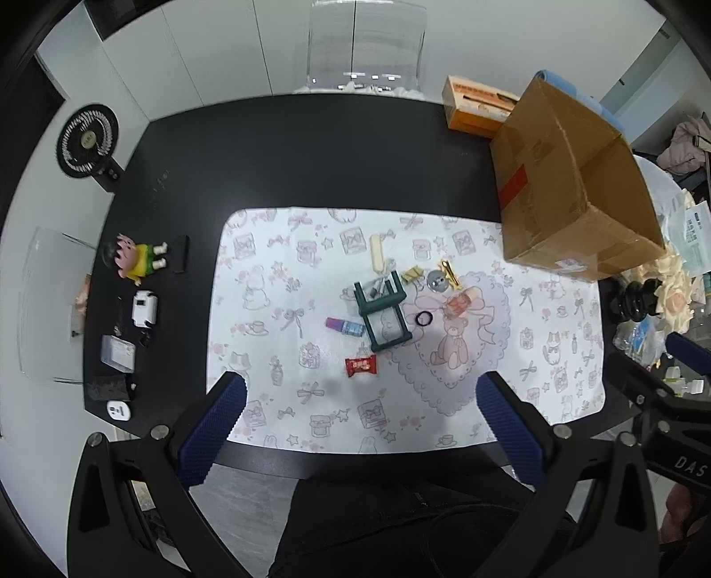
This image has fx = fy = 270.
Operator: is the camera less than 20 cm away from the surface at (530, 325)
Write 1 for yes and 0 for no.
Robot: 0
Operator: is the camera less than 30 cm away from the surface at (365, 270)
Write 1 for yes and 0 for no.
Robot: 0
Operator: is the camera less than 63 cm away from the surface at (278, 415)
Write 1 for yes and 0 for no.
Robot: 1
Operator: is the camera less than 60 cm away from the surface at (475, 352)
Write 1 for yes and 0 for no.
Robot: 1
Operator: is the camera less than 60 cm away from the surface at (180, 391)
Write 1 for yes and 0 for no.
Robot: 1
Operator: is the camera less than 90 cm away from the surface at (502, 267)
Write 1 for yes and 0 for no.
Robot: 1
